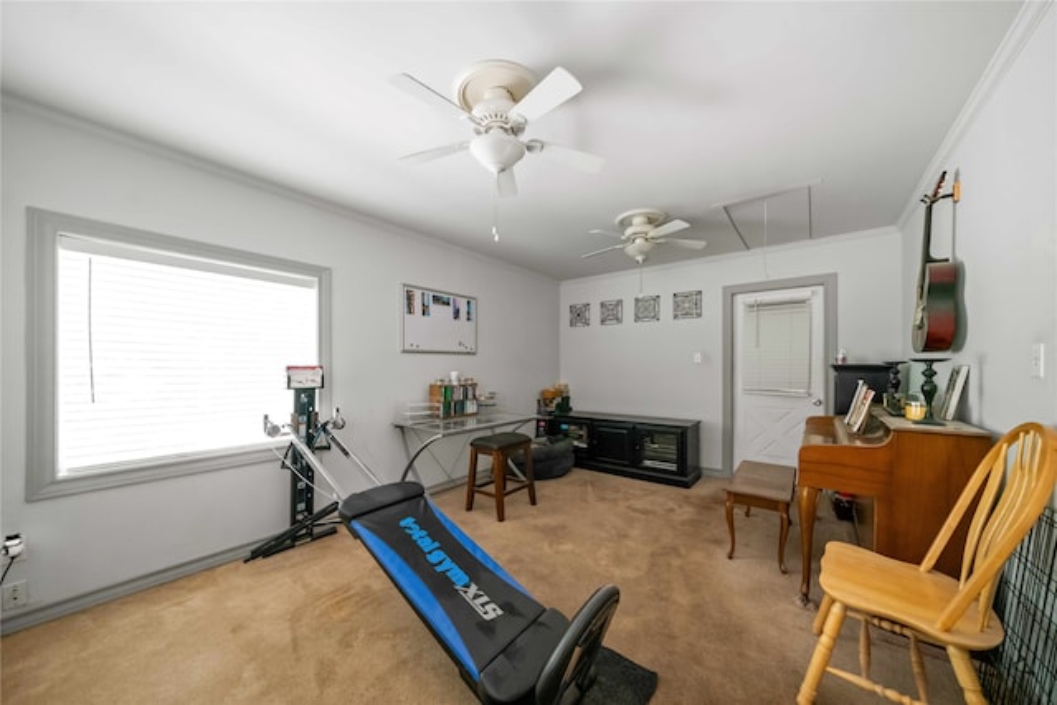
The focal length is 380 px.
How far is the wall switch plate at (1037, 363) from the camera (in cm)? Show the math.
Endpoints: (1038, 342), (1038, 379)
Actual span ≈ 12.6 cm
Apparent span = 379 - 342 = 37 px
Depth = focal length · actual span / apparent span = 380 · 12.6 / 37 = 129.4 cm
